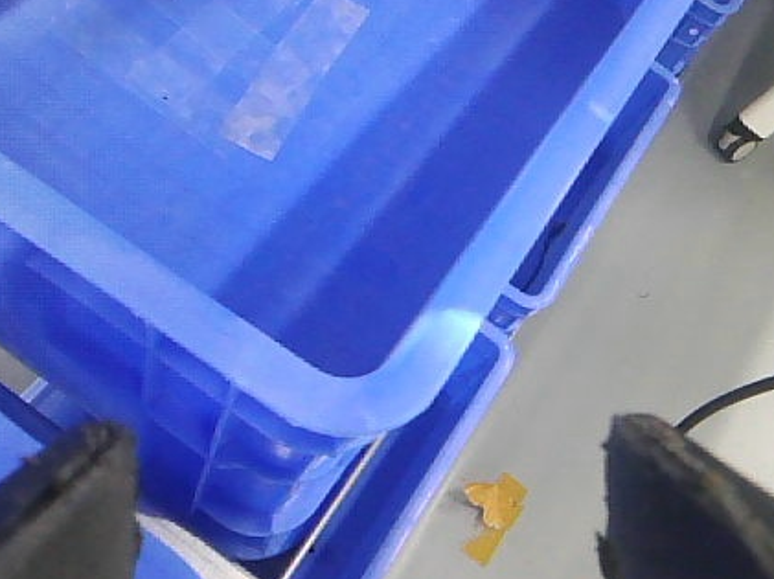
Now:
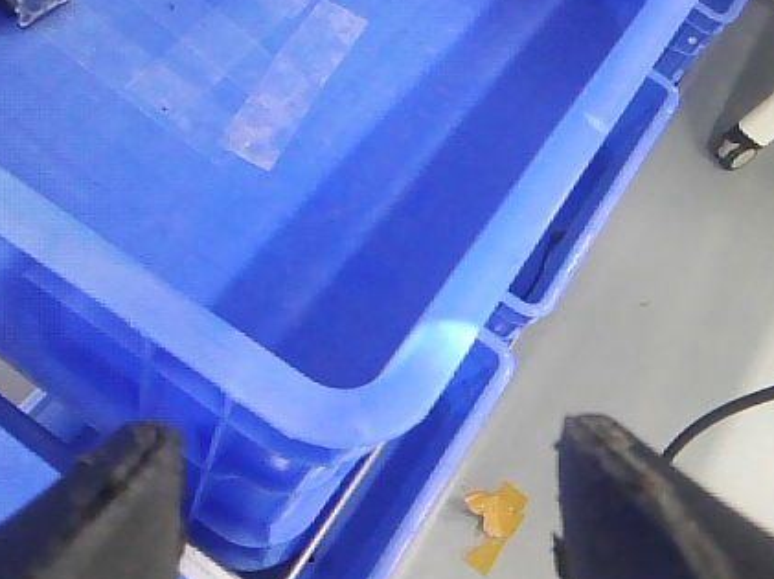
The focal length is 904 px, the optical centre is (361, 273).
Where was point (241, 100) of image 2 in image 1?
[242, 89]
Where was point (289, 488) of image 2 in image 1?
[292, 477]
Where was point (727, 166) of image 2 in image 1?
[727, 158]
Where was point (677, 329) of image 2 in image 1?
[676, 322]
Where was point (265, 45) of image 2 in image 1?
[266, 34]
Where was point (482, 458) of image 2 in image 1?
[481, 449]
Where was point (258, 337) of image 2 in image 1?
[259, 327]
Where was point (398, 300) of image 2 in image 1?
[399, 291]
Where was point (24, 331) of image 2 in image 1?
[26, 320]
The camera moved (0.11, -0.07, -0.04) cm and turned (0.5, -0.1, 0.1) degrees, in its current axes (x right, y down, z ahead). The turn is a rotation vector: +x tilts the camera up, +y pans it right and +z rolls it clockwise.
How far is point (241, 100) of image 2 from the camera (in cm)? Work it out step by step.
Same point in image 1: (242, 89)
Lens distortion: small
Corrected for the turn = (242, 89) rotated by (-0.5, 0.1, -0.1) degrees = (243, 97)
Disparity in y = 97 - 100 = -3 px, too small to triangulate
Depth by eye ~ 49.2 cm
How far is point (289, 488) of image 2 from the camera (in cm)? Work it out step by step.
Same point in image 1: (292, 477)
Lens distortion: small
Corrected for the turn = (292, 477) rotated by (-0.5, 0.1, -0.1) degrees = (294, 485)
Disparity in x = 294 - 289 = 5 px, too small to triangulate
Depth by eye ~ 28.5 cm
